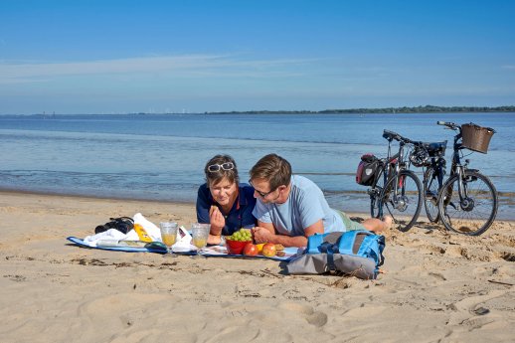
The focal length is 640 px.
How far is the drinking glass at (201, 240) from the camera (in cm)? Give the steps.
Edges: (201, 223), (198, 255)
Actual span ≈ 29.2 cm
Apparent span = √((201 − 198)² + (255 − 223)²) = 32 px
Distance = focal length × actual span / apparent span = 640 × 29.2 / 32 = 584.0 cm
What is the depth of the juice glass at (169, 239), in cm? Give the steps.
Edges: (168, 221), (168, 253)
Actual span ≈ 29.6 cm
Apparent span = 253 − 221 = 32 px
Distance = focal length × actual span / apparent span = 640 × 29.6 / 32 = 592.0 cm
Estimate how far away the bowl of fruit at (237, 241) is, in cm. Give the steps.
Edges: (225, 240), (252, 240)
Actual span ≈ 25.5 cm
Apparent span = 252 − 225 = 27 px
Distance = focal length × actual span / apparent span = 640 × 25.5 / 27 = 604.4 cm
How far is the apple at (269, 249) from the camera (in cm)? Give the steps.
Edges: (261, 250), (276, 250)
Actual span ≈ 14.0 cm
Apparent span = 276 − 261 = 15 px
Distance = focal length × actual span / apparent span = 640 × 14.0 / 15 = 597.3 cm
